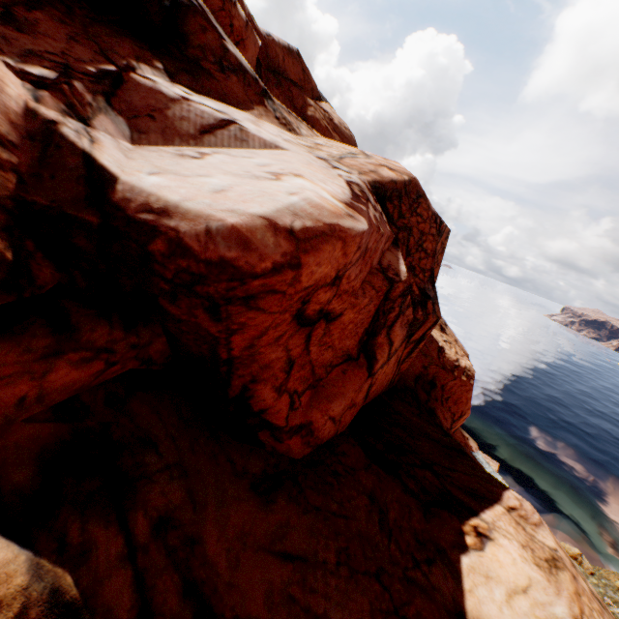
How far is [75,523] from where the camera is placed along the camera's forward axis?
3971mm

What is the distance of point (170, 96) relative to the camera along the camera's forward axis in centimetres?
766

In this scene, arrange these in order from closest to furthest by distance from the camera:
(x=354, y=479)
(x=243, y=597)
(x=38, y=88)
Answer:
1. (x=243, y=597)
2. (x=38, y=88)
3. (x=354, y=479)

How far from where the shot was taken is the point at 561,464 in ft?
139

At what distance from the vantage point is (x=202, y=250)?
4.56m

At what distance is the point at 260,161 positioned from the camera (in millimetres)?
7469

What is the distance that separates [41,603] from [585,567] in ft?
135

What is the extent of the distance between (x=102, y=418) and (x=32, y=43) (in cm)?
717

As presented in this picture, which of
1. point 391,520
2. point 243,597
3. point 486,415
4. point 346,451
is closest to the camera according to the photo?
point 243,597

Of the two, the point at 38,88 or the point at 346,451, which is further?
the point at 346,451

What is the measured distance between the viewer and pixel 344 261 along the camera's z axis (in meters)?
5.99

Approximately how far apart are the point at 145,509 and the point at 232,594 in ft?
6.10

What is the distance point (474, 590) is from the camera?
624cm

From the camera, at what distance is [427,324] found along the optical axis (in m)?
11.3

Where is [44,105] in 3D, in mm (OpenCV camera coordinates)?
(-4477, -3433, 5219)

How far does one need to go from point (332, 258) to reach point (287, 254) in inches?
40.6

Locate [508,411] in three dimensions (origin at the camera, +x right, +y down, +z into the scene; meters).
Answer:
(33.88, 17.39, 52.75)

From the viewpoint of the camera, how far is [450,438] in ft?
40.4

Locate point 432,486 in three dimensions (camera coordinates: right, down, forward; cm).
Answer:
(331, 477, 831)

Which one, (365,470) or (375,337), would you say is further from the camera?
(375,337)

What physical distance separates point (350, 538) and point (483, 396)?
192ft

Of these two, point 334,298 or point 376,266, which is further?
point 376,266

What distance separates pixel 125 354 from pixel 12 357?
1449 millimetres
